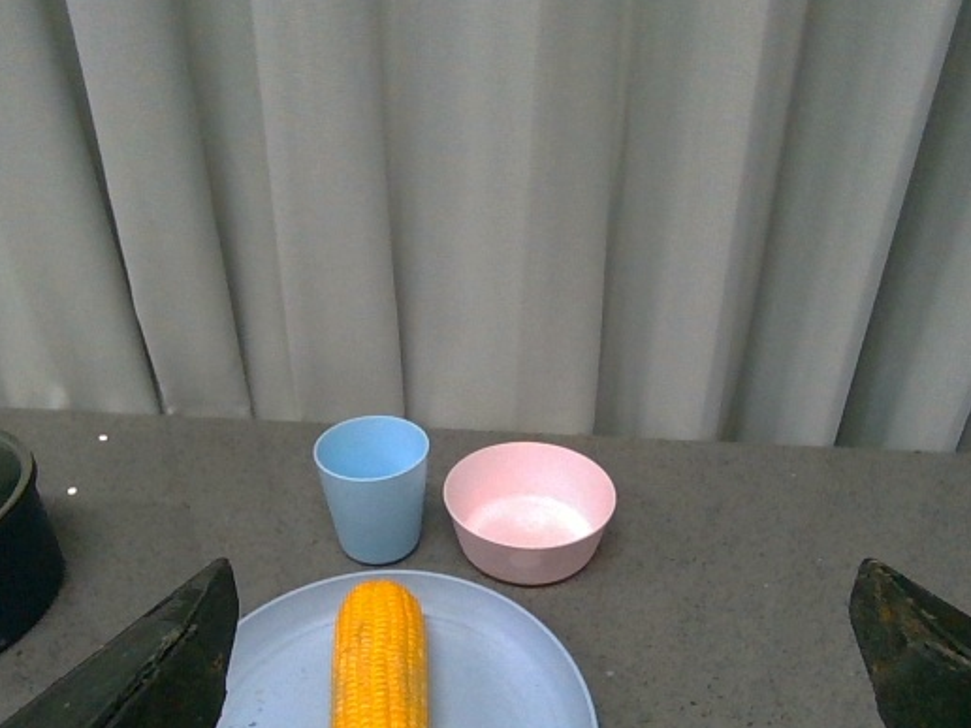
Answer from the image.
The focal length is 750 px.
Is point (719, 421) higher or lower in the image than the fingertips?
In the image, point (719, 421) appears higher than the fingertips.

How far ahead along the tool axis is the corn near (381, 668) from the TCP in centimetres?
Still 19.2cm.

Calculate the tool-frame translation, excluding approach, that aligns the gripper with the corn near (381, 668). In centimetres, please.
Jog 5.3cm to the left and 24.0cm down.

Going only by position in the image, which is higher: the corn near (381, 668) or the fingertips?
The fingertips are higher in the image.

